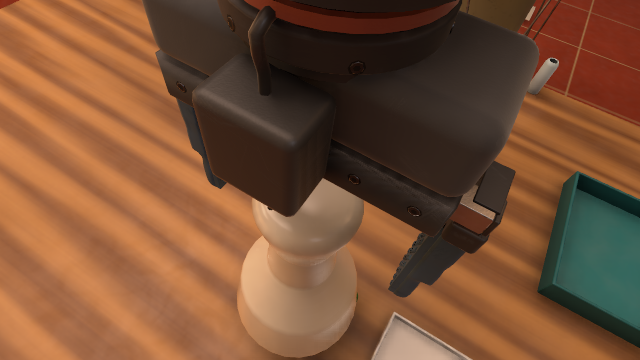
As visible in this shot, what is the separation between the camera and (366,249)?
419 mm

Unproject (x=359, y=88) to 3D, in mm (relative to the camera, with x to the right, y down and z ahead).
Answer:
(9, -22, 88)

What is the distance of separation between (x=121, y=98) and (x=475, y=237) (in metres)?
0.54

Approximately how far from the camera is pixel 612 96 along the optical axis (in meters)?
1.78

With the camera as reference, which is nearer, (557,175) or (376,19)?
(376,19)

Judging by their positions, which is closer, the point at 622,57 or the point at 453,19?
the point at 453,19

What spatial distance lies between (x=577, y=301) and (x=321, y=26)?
439 mm

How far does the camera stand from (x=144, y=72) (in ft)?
1.81

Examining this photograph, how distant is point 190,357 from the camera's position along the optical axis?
0.34m

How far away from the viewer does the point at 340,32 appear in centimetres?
7.5

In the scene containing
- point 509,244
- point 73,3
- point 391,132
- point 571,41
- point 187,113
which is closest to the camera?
point 391,132

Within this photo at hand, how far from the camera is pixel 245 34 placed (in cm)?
8.4

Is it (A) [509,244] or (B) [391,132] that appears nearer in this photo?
(B) [391,132]

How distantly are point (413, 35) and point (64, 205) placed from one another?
464 mm

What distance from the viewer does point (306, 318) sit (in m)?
0.26

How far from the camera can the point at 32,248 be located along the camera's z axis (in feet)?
1.26

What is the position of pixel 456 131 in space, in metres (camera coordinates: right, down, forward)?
(0.031, -0.011, 0.082)

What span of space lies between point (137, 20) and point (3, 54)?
19.9cm

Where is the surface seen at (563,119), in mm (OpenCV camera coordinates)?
(385, -96, 576)

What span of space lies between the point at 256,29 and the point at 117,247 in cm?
39.5

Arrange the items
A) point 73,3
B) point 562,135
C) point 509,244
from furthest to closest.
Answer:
point 73,3 → point 562,135 → point 509,244

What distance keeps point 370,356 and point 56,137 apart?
1.523ft

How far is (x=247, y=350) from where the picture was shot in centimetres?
34.9
